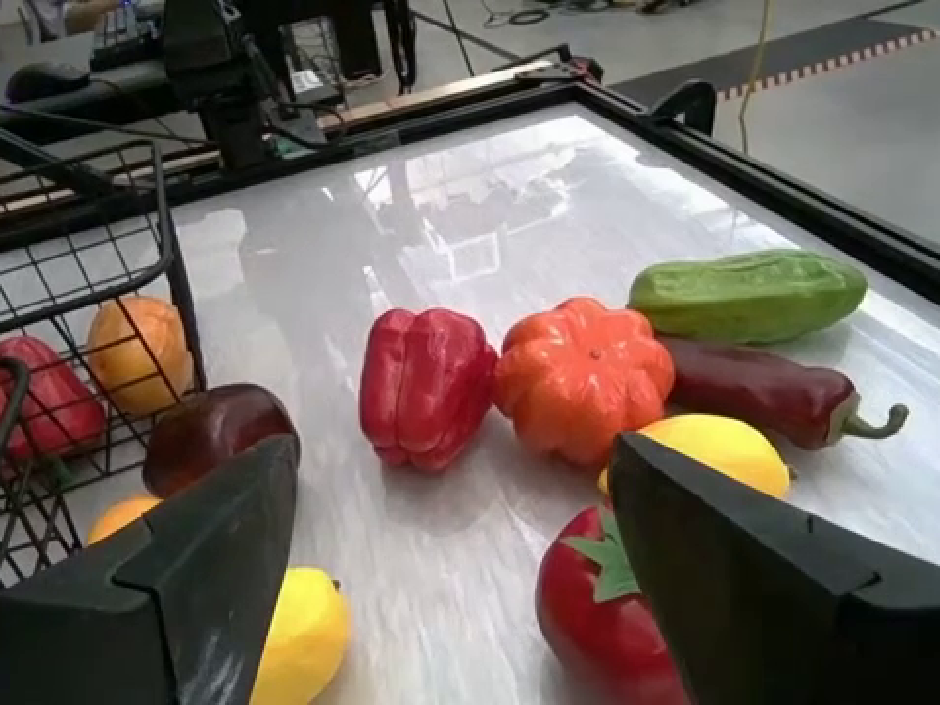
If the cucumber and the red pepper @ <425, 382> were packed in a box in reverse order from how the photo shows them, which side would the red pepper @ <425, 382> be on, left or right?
right
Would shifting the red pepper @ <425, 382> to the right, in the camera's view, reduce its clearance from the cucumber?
yes
